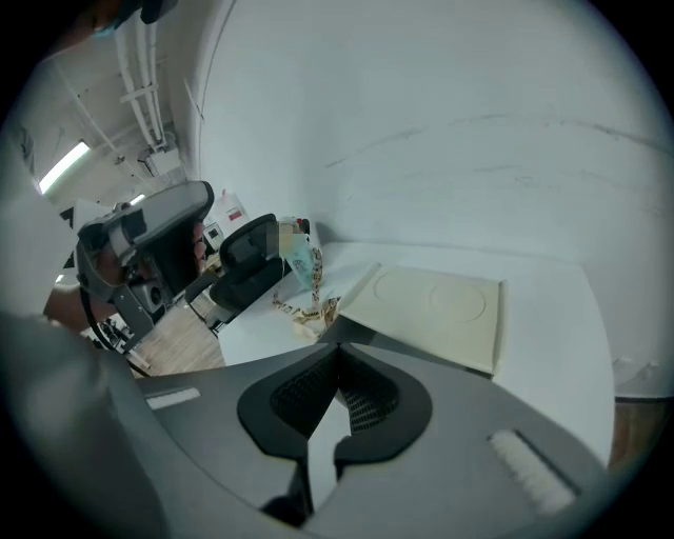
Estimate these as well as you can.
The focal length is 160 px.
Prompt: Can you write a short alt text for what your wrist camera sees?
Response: A gripper points toward a white table holding a pale box-like object and a patterned strap, with a chair in the room behind.

Prompt: depth of the lanyard at column 305, row 315
I need it in m.
Response: ~0.378 m.

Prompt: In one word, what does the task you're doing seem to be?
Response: Unclear

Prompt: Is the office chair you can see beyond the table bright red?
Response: No, the chair beyond the table is black.

